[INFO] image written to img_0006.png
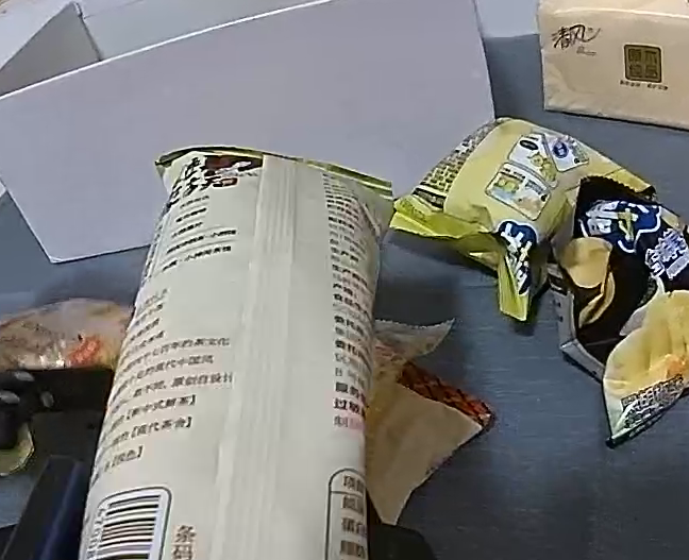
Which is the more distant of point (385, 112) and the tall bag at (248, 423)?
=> Point (385, 112), it's more distant.
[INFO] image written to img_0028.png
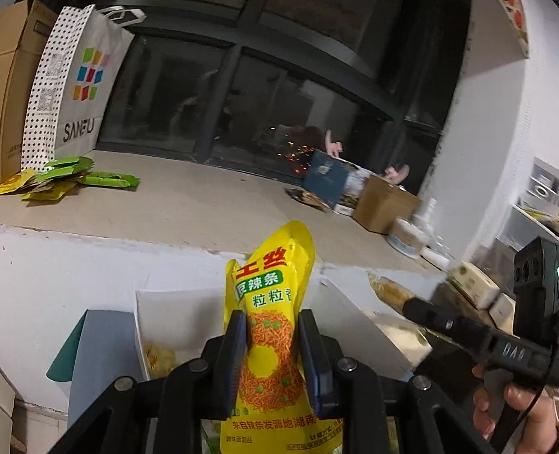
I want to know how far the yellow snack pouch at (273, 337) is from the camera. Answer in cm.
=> Roughly 11 cm.
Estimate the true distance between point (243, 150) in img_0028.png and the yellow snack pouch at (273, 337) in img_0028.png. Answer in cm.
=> Just about 82 cm.
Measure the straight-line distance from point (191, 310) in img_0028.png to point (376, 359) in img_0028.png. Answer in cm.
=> Looks like 26 cm.
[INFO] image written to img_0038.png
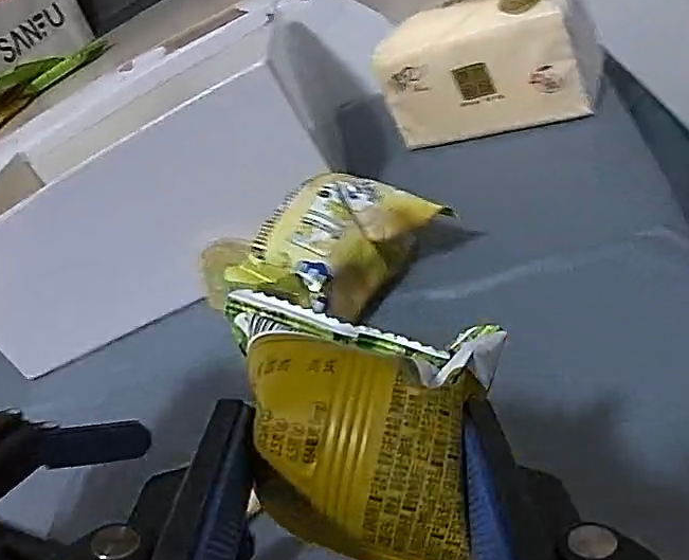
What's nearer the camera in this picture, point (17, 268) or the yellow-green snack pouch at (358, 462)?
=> That would be the yellow-green snack pouch at (358, 462).
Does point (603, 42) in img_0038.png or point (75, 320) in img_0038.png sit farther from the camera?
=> Point (603, 42) in img_0038.png, by depth.
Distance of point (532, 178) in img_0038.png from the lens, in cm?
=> Somewhere near 36 cm.
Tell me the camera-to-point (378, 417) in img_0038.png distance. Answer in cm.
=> Its depth is about 12 cm.
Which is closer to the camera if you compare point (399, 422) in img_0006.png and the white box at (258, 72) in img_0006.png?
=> It's point (399, 422) in img_0006.png.
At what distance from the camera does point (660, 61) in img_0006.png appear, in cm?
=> It's roughly 34 cm from the lens.
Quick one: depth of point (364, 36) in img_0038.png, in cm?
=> I'd estimate 54 cm.
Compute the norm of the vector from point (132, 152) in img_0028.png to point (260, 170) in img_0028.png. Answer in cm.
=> Around 46 cm.
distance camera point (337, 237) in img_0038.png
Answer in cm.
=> Around 31 cm.
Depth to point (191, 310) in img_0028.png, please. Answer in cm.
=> 27 cm or so.
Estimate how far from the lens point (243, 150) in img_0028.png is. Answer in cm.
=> Its depth is about 85 cm.
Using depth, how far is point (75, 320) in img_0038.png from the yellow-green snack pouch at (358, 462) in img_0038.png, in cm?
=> About 37 cm apart.
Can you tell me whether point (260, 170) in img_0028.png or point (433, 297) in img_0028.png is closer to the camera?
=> point (433, 297) in img_0028.png
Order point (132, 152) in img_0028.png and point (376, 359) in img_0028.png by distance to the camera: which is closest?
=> Point (376, 359) in img_0028.png is closer to the camera.
